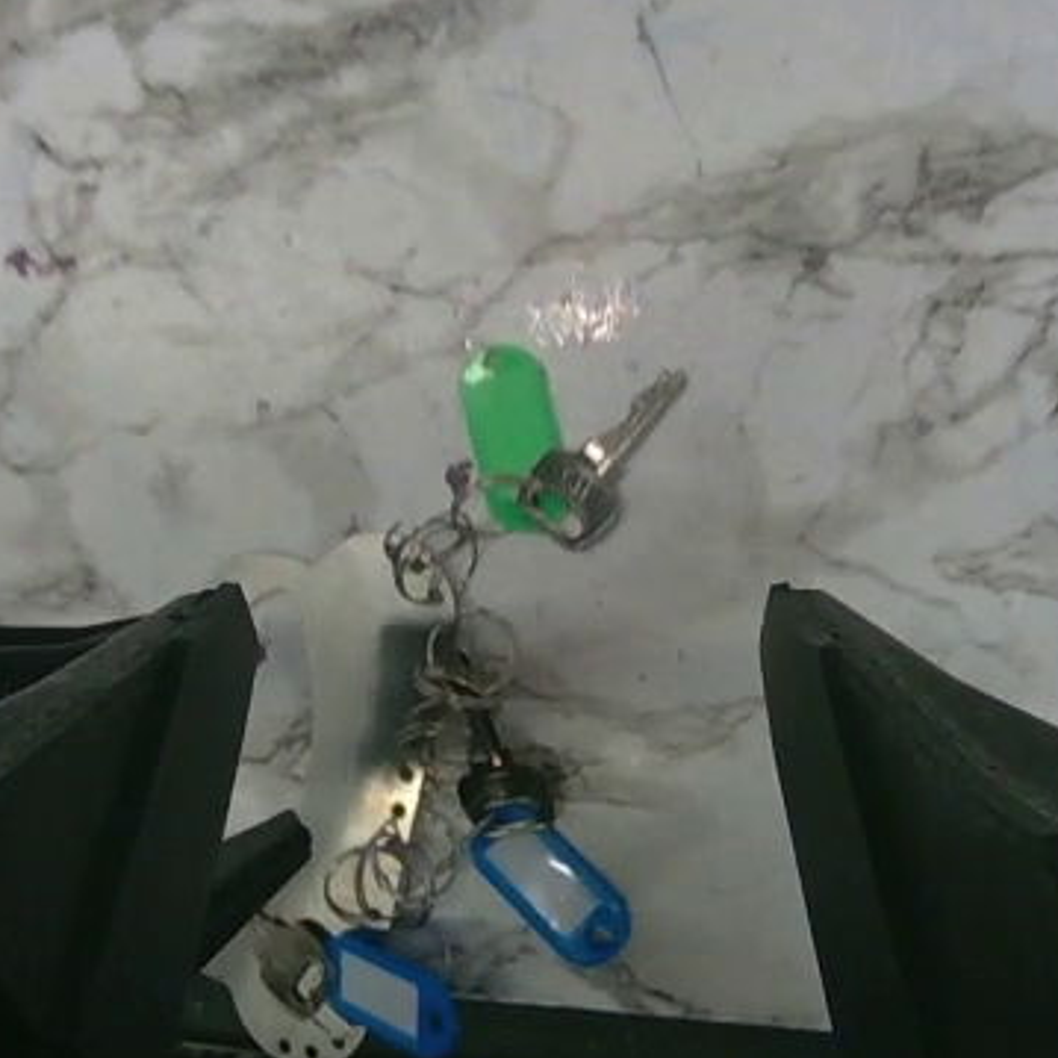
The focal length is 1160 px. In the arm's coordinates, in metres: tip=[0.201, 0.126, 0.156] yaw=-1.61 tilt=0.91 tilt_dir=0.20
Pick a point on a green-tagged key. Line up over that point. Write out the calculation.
Green-tagged key: at (508, 399)
Spot straight below the gripper: (695, 548)
Gap right in the picture ≈ -0.048 m
Gap up in the picture ≈ 0.038 m
Picture right, in the arm's axes = (cos(yaw), sin(yaw)) = (cos(-1.61), sin(-1.61)) = (-0.039, -0.999)
Picture up, in the arm's axes = (-sin(yaw), cos(yaw)) = (0.999, -0.039)
Move = gap right × picture right + gap up × picture up = -0.048 × (-0.039, -0.999) + 0.038 × (0.999, -0.039) = (0.040, 0.046) m
New position = tip + move = (0.201, 0.126) + (0.040, 0.046) = (0.241, 0.172) m
Distance to move = √(0.040² + 0.046²) = 0.061 m
Lined up already (within 0.02 m)? 0.061 ≥ 0.02, so no
